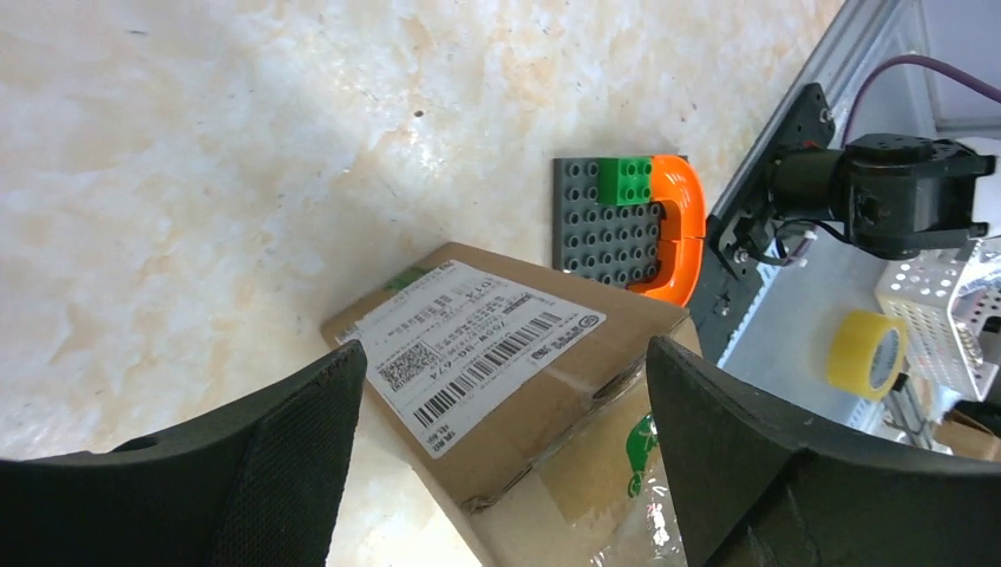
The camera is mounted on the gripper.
* **the box seen at 505,341 measured width:** 9.7 cm.
* **the box seen at 505,341 camera distance:** 19.4 cm.
